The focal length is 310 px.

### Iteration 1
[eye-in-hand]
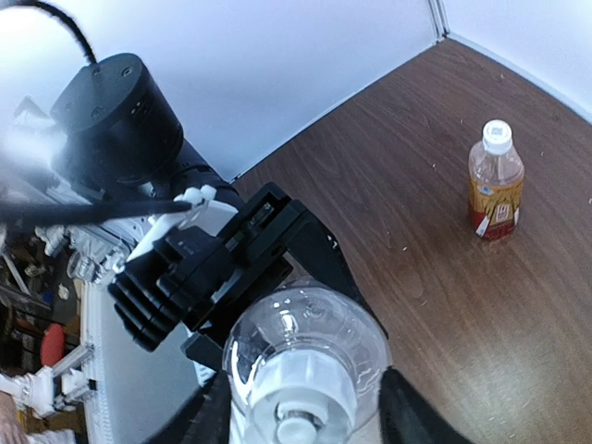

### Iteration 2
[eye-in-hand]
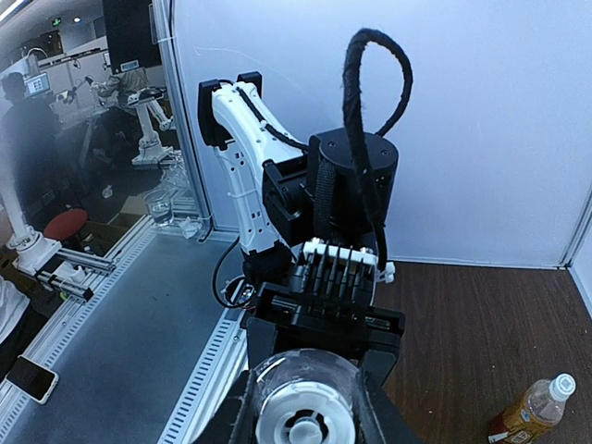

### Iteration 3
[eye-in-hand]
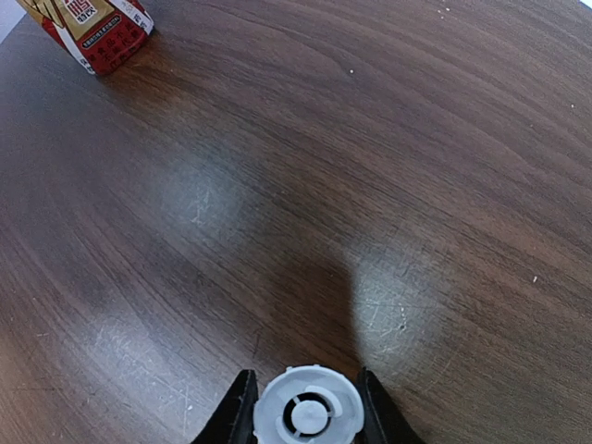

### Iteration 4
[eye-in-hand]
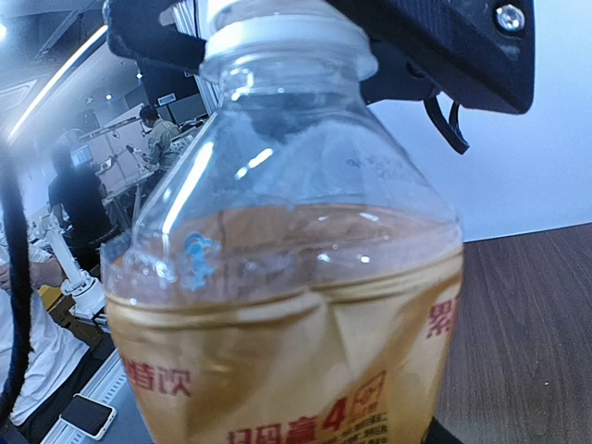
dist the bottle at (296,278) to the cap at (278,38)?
5 cm
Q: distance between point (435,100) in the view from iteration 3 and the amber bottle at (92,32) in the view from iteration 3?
23 cm
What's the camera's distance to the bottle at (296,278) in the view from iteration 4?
5 cm
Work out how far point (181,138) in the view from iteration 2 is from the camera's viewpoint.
70 cm
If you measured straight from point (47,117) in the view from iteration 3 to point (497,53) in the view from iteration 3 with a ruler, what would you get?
36 cm
